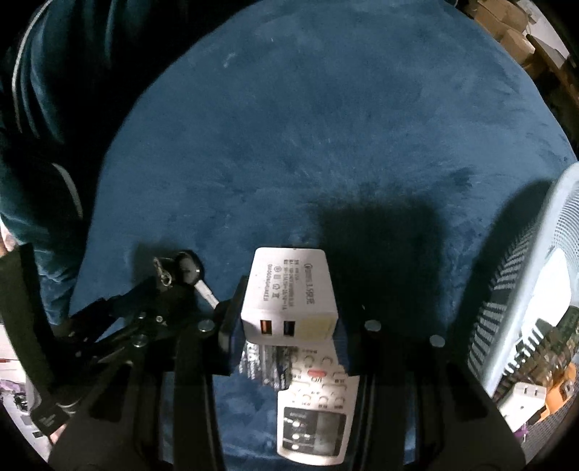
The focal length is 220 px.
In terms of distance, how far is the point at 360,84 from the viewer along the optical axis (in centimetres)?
15.4

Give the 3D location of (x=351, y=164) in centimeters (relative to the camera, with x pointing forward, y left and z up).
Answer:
(14.9, -4.7, 4.8)

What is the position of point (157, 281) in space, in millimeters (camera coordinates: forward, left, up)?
(182, 121, -47)

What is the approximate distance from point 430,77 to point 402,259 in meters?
0.168

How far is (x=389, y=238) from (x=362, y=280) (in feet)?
0.108

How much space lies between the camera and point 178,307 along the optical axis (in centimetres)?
15.7

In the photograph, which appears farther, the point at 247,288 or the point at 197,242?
the point at 197,242

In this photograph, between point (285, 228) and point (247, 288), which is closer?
point (247, 288)

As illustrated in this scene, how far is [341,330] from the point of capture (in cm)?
7.9

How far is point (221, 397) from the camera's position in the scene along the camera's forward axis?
0.151 m

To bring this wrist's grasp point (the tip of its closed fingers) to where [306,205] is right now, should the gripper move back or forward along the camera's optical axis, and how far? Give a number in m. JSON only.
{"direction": "forward", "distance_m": 0.026}

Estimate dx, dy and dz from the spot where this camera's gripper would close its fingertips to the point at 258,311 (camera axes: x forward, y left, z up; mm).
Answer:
(-45, 12, 5)

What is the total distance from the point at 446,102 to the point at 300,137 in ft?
0.442

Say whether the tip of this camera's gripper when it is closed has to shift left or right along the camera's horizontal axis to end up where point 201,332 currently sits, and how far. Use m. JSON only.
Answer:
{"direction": "left", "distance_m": 0.032}

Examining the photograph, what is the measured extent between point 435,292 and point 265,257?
0.113 meters

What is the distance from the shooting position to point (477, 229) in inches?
4.46

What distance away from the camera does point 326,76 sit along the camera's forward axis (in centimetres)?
16.5

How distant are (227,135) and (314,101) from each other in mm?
82

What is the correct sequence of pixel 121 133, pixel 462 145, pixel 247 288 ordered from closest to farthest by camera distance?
pixel 247 288
pixel 462 145
pixel 121 133

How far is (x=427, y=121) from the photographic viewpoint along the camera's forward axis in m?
0.133

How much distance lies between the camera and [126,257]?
207 mm

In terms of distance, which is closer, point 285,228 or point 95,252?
point 285,228

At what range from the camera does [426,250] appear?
12.5cm

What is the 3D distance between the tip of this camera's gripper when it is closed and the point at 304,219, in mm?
53

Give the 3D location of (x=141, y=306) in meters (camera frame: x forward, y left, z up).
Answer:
(0.161, 0.130, -0.067)

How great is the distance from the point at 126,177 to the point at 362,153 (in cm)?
27.2

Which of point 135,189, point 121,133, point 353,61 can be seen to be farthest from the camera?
point 121,133
